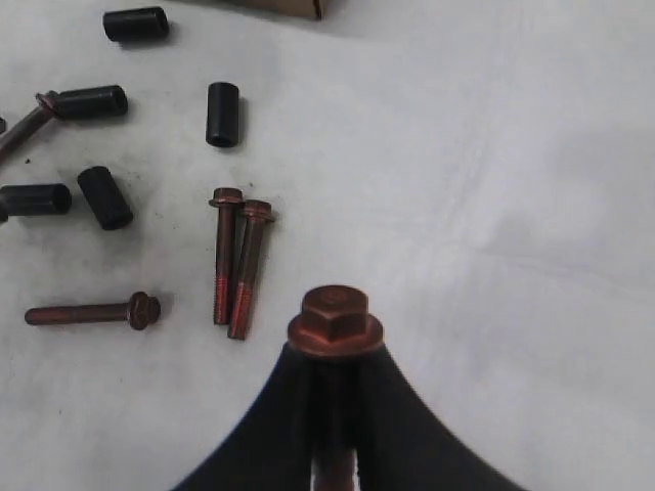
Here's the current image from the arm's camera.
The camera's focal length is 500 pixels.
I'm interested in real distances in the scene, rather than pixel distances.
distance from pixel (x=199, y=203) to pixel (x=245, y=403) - 11.1 centimetres
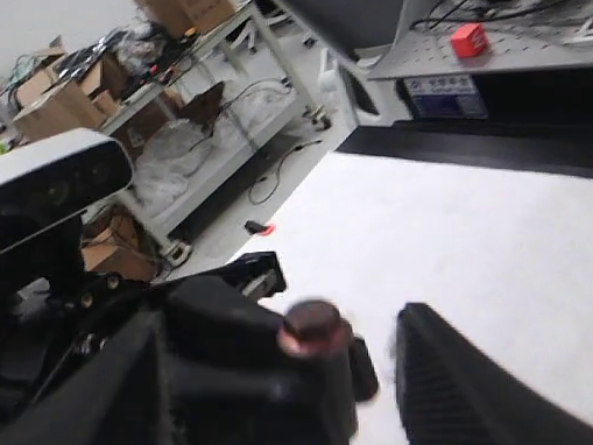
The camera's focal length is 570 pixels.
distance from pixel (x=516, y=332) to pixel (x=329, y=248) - 27.3 centimetres
